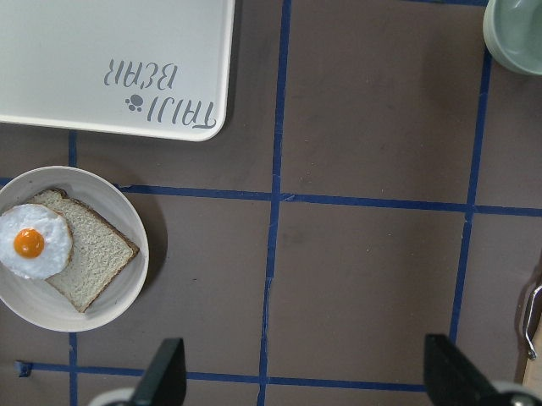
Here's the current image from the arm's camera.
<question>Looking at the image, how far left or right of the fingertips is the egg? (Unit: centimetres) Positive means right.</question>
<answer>-28.6</answer>
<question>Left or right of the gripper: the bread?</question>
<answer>left</answer>
